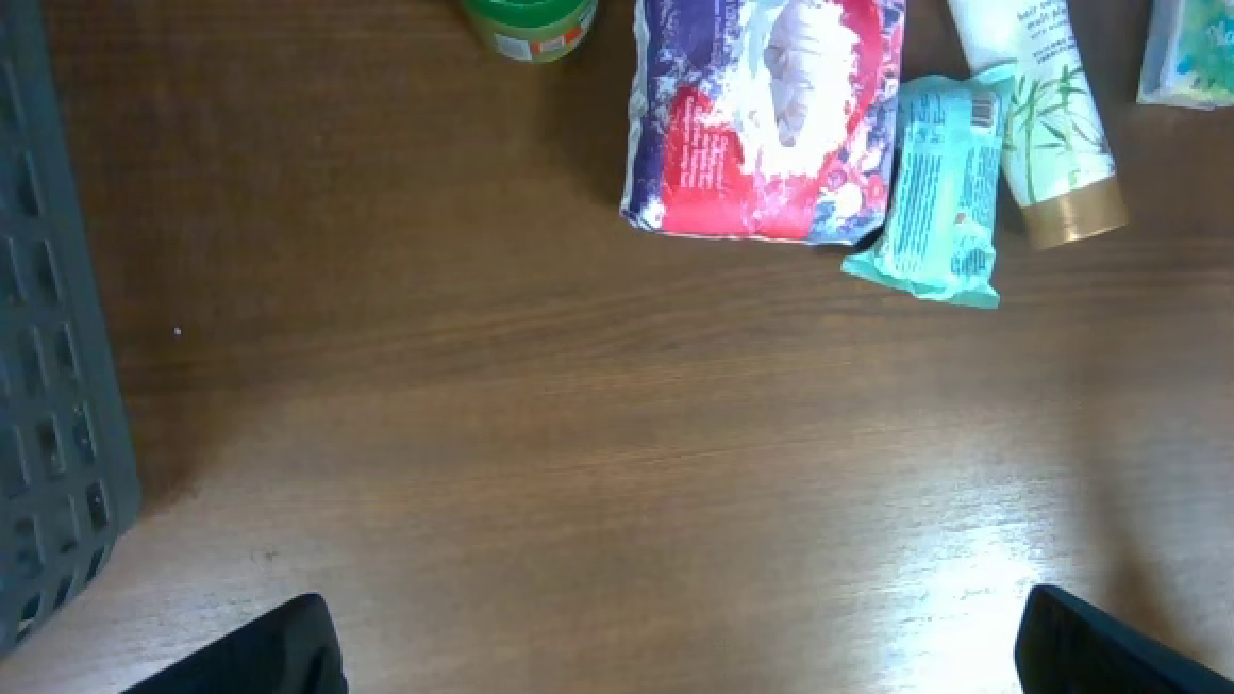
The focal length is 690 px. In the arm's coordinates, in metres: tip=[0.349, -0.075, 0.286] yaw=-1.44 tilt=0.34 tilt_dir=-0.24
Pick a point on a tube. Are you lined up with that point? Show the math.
Tube: at (1043, 45)
Spot straight below the gripper: (614, 371)
Error right in the picture ≈ 0.216 m
Error up in the picture ≈ 0.170 m
Picture right, in the arm's axes = (cos(yaw), sin(yaw)) = (cos(-1.44), sin(-1.44)) = (0.130, -0.991)
Picture up, in the arm's axes = (-sin(yaw), cos(yaw)) = (0.991, 0.130)
Move = error right × picture right + error up × picture up = 0.216 × (0.130, -0.991) + 0.170 × (0.991, 0.130) = (0.197, -0.192) m
Goal = tip + move = (0.349, -0.075) + (0.197, -0.192) = (0.546, -0.267) m
Distance to move = √(0.197² + (-0.192)²) = 0.275 m
Lined up (within 0.02 m)? 0.275 ≥ 0.02, so no
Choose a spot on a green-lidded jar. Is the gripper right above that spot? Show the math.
Green-lidded jar: at (532, 30)
Spot straight below the gripper: (614, 371)
Error right in the picture ≈ -0.036 m
Error up in the picture ≈ 0.156 m
Picture right, in the arm's axes = (cos(yaw), sin(yaw)) = (cos(-1.44), sin(-1.44)) = (0.130, -0.991)
Picture up, in the arm's axes = (-sin(yaw), cos(yaw)) = (0.991, 0.130)
Move = error right × picture right + error up × picture up = -0.036 × (0.130, -0.991) + 0.156 × (0.991, 0.130) = (0.150, 0.056) m
Goal = tip + move = (0.349, -0.075) + (0.150, 0.056) = (0.499, -0.019) m
Distance to move = √(0.150² + 0.056²) = 0.160 m
Lined up (within 0.02 m)? 0.160 ≥ 0.02, so no
